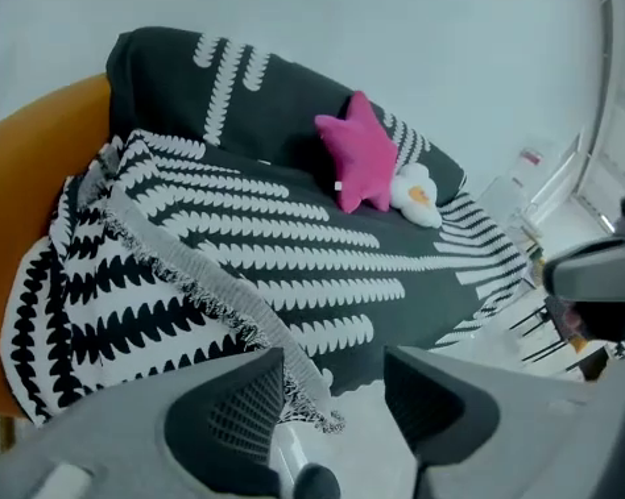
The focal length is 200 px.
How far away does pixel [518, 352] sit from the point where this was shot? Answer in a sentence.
Relative to the camera, pixel [518, 352] sits at a depth of 1.131 meters.
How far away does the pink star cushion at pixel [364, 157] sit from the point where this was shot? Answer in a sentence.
Relative to the camera, the pink star cushion at pixel [364, 157] sits at a depth of 0.487 meters.
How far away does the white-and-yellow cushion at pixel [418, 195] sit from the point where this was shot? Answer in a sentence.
Relative to the camera, the white-and-yellow cushion at pixel [418, 195] sits at a depth of 0.735 meters.
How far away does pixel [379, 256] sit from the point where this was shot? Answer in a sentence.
Relative to the camera, pixel [379, 256] sits at a depth of 0.435 meters.
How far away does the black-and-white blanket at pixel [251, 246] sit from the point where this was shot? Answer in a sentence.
Relative to the camera, the black-and-white blanket at pixel [251, 246] sits at a depth of 0.314 meters.
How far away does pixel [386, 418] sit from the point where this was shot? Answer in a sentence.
Relative to the camera, pixel [386, 418] sits at a depth of 0.529 meters.
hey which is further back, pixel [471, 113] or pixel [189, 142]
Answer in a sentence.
Of pixel [471, 113] and pixel [189, 142], the one sitting further away is pixel [471, 113].
